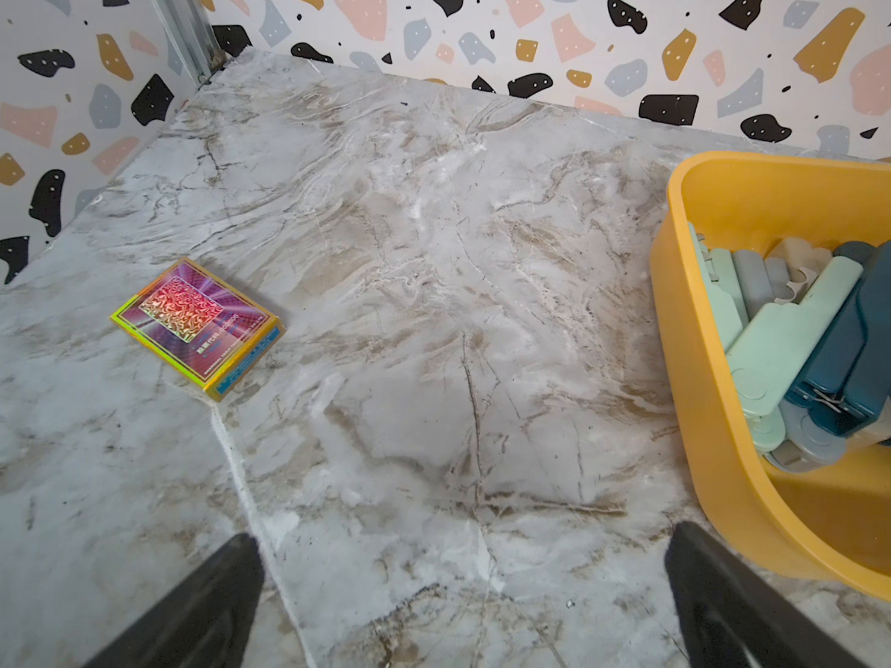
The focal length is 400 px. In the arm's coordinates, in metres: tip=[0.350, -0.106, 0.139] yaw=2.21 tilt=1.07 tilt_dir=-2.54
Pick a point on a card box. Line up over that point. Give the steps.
Card box: at (198, 327)
Where the gripper would land: (441, 586)
Offset right in the picture ≈ -0.156 m
Offset up in the picture ≈ 0.129 m
Picture right, in the arm's axes = (cos(yaw), sin(yaw)) = (cos(2.21), sin(2.21)) = (-0.597, 0.803)
Picture up, in the arm's axes = (-sin(yaw), cos(yaw)) = (-0.803, -0.597)
Move = offset right × picture right + offset up × picture up = -0.156 × (-0.597, 0.803) + 0.129 × (-0.803, -0.597) = (-0.010, -0.202) m
Target = tip + move = (0.350, -0.106) + (-0.010, -0.202) = (0.340, -0.308) m
Distance to move = √((-0.010)² + (-0.202)²) = 0.202 m
Lined up already (within 0.02 m)? 0.202 ≥ 0.02, so no
